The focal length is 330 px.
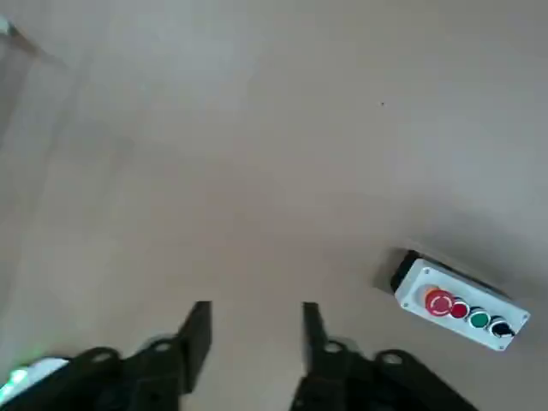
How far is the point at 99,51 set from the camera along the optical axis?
0.480 meters

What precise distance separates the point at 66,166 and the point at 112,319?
278 mm

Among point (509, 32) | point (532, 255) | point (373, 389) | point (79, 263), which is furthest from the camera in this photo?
point (79, 263)

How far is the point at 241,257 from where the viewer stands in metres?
0.544

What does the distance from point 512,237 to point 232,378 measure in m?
0.525

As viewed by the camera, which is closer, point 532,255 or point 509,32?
point 509,32

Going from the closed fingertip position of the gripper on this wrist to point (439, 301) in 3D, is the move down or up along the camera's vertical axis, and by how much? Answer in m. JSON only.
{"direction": "down", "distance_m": 0.074}

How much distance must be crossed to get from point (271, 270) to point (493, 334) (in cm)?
33.2

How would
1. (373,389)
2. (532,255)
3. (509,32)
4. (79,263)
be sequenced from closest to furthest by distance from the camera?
(373,389) → (509,32) → (532,255) → (79,263)

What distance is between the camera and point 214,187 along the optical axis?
51.8cm

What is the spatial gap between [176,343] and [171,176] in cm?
43.8

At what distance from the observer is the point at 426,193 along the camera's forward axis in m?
0.496

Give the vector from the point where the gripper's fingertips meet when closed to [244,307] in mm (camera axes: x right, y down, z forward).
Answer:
(-45, 116, 410)

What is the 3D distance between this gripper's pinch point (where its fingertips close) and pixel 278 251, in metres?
0.381

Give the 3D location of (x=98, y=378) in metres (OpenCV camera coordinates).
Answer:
(-0.051, 0.049, 0.095)

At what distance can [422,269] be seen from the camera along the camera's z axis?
18.12 inches

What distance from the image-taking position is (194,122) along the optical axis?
49.5 cm

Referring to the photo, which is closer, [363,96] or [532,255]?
[363,96]

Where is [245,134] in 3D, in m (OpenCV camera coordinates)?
(-0.045, -0.112, 0.494)

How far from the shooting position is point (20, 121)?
51.4 centimetres

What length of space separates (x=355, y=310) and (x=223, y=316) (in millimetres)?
226

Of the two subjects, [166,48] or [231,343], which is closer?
[166,48]

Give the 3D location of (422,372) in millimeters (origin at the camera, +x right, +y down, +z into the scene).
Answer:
(42, 47, 95)

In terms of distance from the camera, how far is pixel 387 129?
47.8 centimetres

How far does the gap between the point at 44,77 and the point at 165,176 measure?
9.09 inches

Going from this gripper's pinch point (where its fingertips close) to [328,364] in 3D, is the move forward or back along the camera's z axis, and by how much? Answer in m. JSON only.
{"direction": "back", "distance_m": 0.058}

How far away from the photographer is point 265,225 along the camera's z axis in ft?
1.730
